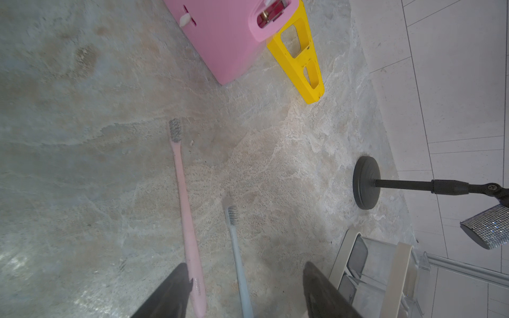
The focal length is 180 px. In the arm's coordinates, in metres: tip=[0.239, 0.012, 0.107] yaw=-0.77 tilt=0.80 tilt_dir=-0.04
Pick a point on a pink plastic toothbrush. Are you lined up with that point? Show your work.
Pink plastic toothbrush: pixel (185, 208)
Where the gripper would land, going straight down: (187, 226)
Error right in the image ≈ -0.002 m
Error up in the image ≈ 0.015 m
Image right, in the arm's axes = (cos(yaw), sin(yaw)) = (cos(-0.77), sin(-0.77)) = (0.718, -0.696)
Image up, in the arm's axes = (-sin(yaw), cos(yaw)) = (0.696, 0.718)
Move = error right · image right + error up · image up = -0.002 · (0.718, -0.696) + 0.015 · (0.696, 0.718) = (0.009, 0.012) m
Goal = tip + move = (0.239, 0.012) + (0.009, 0.012) = (0.248, 0.024) m
Length of the move = √(0.009² + 0.012²) = 0.015 m
Lined up (within 0.02 m)? 0.015 < 0.02, so yes
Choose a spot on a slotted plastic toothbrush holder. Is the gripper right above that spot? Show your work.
Slotted plastic toothbrush holder: pixel (396, 275)
Where the gripper would land, going straight down: (187, 226)
Error right in the image ≈ 0.286 m
Error up in the image ≈ -0.099 m
Image right, in the arm's axes = (cos(yaw), sin(yaw)) = (cos(-0.77), sin(-0.77)) = (0.718, -0.696)
Image up, in the arm's axes = (-sin(yaw), cos(yaw)) = (0.696, 0.718)
Move = error right · image right + error up · image up = 0.286 · (0.718, -0.696) + (-0.099) · (0.696, 0.718) = (0.136, -0.270) m
Goal = tip + move = (0.239, 0.012) + (0.136, -0.270) = (0.375, -0.258) m
Length of the move = √(0.136² + (-0.270)²) = 0.302 m
Lined up (within 0.02 m)? 0.302 ≥ 0.02, so no
